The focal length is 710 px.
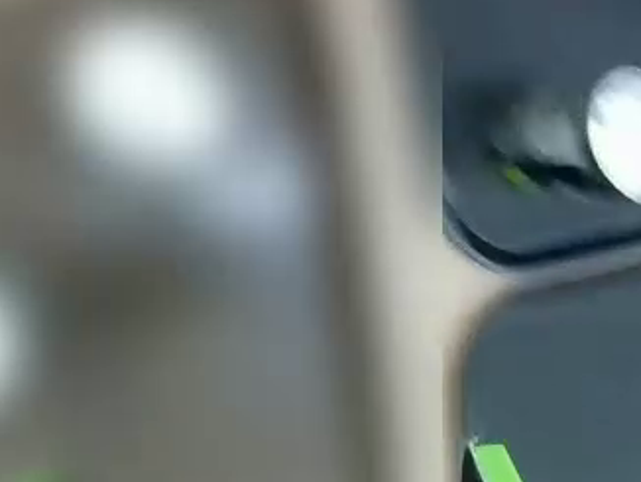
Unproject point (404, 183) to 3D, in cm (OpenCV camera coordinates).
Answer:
(4.7, -3.2, 39.4)

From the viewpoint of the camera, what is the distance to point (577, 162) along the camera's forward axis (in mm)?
308

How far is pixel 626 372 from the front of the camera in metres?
0.446

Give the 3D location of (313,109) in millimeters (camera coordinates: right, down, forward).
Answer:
(-3, -70, 377)

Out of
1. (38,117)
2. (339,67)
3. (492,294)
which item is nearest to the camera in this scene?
(38,117)

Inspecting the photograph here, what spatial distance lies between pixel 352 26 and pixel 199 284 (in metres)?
0.162

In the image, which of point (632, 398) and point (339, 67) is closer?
point (339, 67)

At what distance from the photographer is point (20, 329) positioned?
35.8 cm

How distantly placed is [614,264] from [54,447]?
1.173 ft

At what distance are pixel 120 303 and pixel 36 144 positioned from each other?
9.6 centimetres

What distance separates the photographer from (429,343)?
41.1cm

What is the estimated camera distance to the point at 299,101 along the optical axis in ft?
1.227

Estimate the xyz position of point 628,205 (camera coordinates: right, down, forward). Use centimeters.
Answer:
(19.7, -2.3, 42.8)

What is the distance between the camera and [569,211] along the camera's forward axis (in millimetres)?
419

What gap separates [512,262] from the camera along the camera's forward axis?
413 millimetres

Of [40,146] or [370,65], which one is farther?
[370,65]

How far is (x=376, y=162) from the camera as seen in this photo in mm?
389

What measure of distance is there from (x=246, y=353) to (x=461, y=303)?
12.8 cm

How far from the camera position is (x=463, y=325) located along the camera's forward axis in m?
0.414

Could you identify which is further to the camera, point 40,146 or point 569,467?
point 569,467

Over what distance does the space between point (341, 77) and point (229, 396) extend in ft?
0.607

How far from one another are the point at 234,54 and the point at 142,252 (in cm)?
11.5

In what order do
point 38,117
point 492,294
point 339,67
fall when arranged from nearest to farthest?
1. point 38,117
2. point 339,67
3. point 492,294
